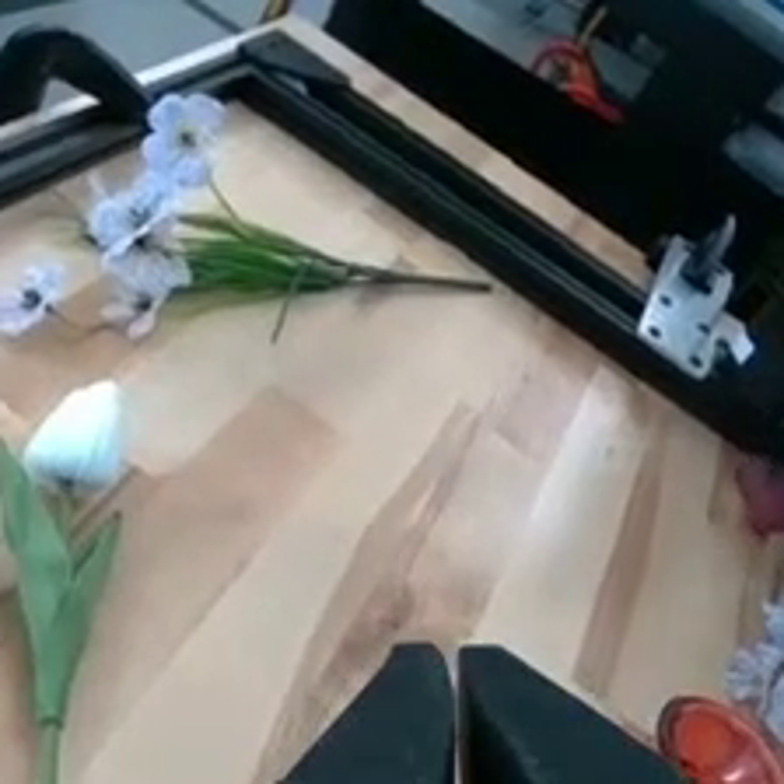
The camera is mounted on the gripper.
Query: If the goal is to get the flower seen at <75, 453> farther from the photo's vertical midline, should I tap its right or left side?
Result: right
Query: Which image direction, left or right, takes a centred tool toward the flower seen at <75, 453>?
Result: left
